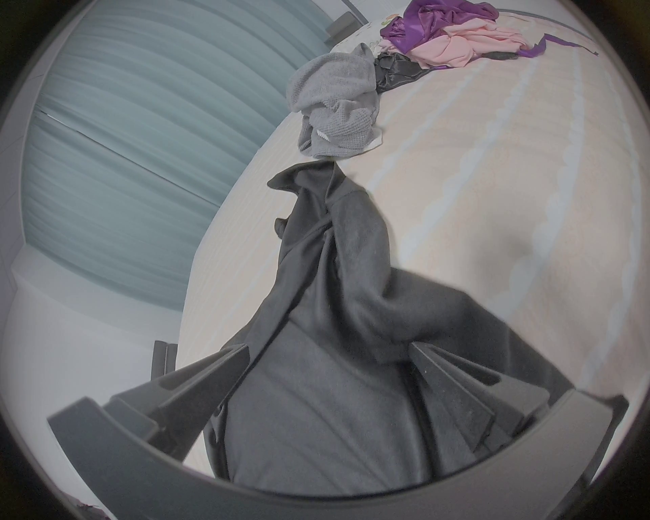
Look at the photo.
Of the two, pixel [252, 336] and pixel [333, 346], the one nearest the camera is pixel [333, 346].
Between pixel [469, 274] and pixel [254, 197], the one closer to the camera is pixel [469, 274].
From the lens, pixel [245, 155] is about one thousand one hundred thirty millimetres away.
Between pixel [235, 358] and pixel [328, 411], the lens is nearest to pixel [235, 358].
